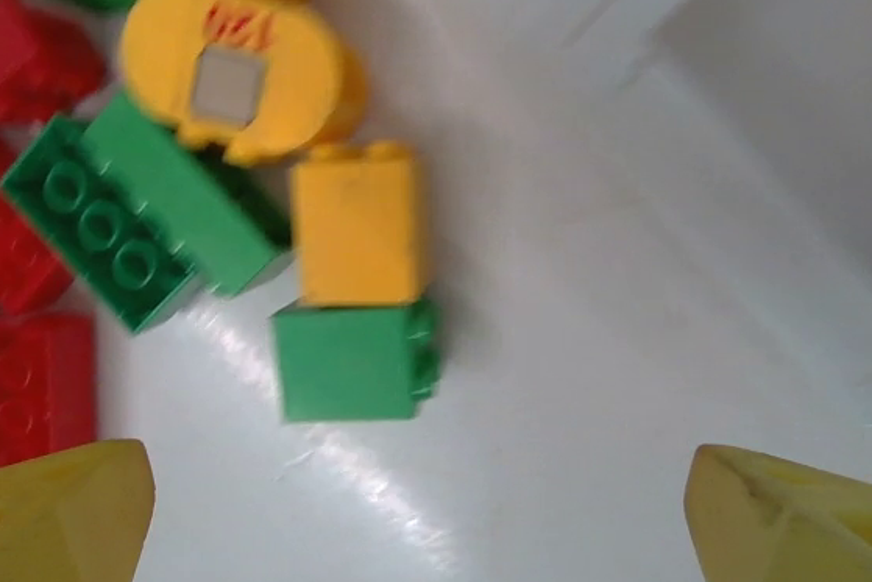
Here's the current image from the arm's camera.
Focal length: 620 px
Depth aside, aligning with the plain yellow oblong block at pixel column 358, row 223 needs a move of 1.6 centimeters to the left and 0.6 centimeters up.
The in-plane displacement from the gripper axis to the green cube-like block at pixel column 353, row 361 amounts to 1.8 centimeters to the left and 3.1 centimeters down.
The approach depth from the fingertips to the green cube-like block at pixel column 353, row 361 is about 6.9 centimeters.
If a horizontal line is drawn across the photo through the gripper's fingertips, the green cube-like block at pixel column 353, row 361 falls above it.
